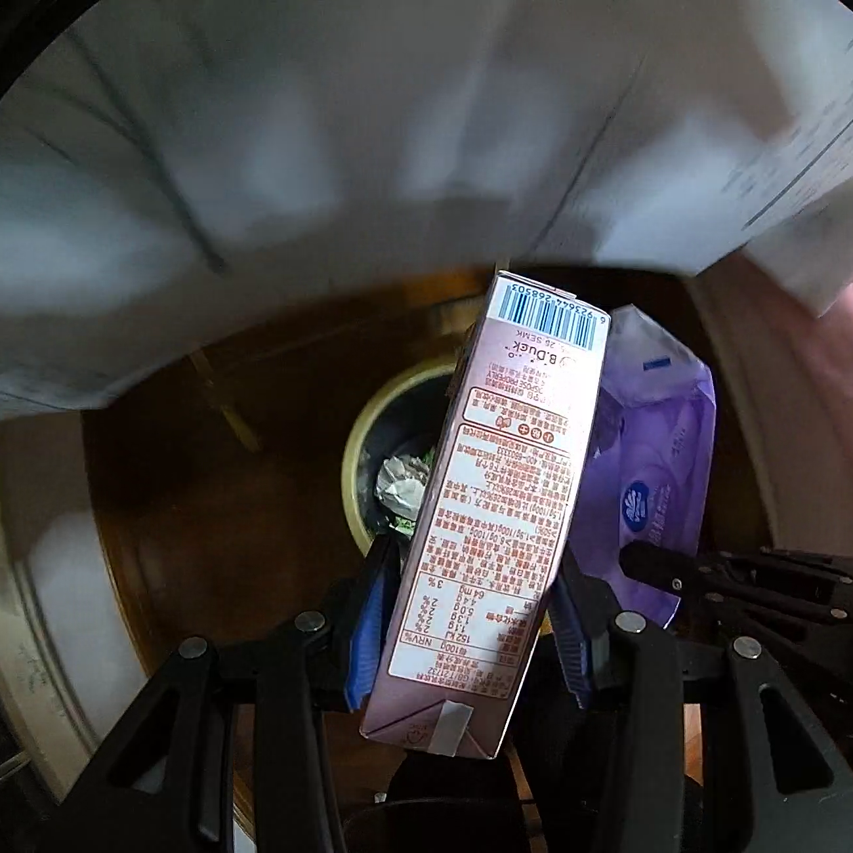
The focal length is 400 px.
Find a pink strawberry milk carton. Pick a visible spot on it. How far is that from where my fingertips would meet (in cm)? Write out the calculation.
Where the fingertips would meet: at (464, 548), depth ≈ 13.1 cm
Pink strawberry milk carton: at (499, 499), depth ≈ 9.8 cm
Ahead = object depth - fingertip depth = 9.8 - 13.1 = -3.3 cm
Right of the fingertips ≈ 0.8 cm
Down from the fingertips ≈ -2.1 cm
Distance = sqrt(ahead^2 + right^2 + down^2) = sqrt((-3.3)^2 + 0.8^2 + (-2.1)^2) = 4.0 cm
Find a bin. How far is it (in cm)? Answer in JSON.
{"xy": [361, 447], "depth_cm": 34.4}
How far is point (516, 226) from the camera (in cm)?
12.2
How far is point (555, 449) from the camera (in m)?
0.10
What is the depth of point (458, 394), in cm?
10.3
